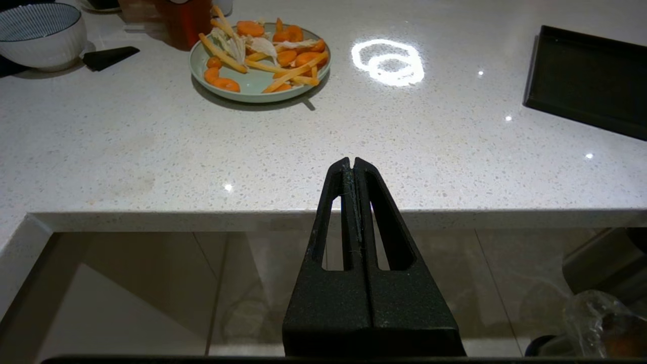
I'd like the distance from the camera to pixel column 44, row 200. Use mm. Tell me briefly.
About 320 mm from the camera.
Can you tell how far the bin near column 601, row 323 is from the camera (mm)? Tell me briefly.
800 mm, roughly.
What is the depth value of pixel column 216, row 250 (mm)? Tell me briefly.
I'd estimate 1042 mm.
how far between pixel column 44, row 200 and the bin near column 601, row 323
Use mm. Tell me briefly.
Close to 1112 mm.
Tell me the distance from the viewpoint to pixel column 29, row 29. Use mm. Tell me briefly.
460 mm.
From where this photo was taken, how far away is pixel column 301, row 199 (mm)? Tell me briefly.
331 mm.
